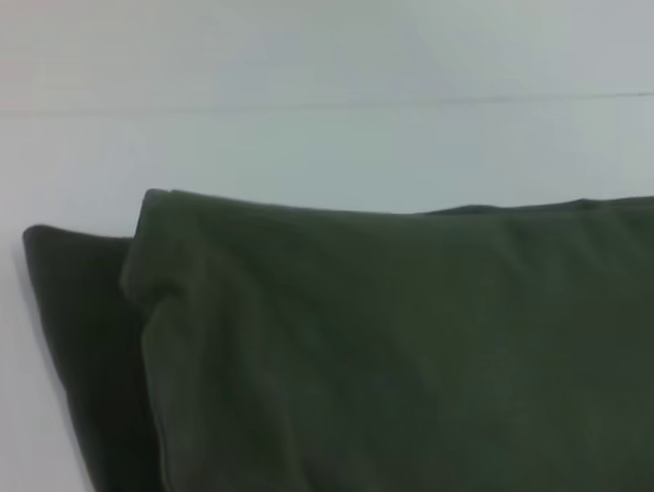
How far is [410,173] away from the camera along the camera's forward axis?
1.332ft

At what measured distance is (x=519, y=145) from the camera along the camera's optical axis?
1.492ft

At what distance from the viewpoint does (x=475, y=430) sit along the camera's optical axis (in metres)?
0.288

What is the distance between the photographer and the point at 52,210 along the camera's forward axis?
318mm

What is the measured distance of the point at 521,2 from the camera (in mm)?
598

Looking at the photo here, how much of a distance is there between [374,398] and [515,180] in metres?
0.185

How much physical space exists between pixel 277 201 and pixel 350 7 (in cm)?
20.3

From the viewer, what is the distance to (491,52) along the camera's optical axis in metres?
0.528

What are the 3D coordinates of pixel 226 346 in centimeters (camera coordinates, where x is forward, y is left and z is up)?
(27.6, 3.3, -3.3)

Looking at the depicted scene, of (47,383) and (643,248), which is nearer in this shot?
(47,383)

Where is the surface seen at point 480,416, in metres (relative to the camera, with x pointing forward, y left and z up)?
(0.293, -0.052, -0.058)

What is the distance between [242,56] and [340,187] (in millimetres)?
104

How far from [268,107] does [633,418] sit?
21.3 centimetres

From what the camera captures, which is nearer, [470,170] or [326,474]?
[326,474]

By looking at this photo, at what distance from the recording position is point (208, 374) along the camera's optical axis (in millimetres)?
270

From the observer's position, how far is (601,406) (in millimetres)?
317

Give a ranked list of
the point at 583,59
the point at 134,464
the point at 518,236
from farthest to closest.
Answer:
the point at 583,59 → the point at 518,236 → the point at 134,464

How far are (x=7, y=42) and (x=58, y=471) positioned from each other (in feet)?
0.745

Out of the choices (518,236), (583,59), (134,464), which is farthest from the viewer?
(583,59)

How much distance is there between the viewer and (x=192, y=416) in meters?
0.260

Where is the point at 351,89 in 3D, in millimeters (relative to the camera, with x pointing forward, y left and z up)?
(449, -13, 81)

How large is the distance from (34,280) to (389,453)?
132mm
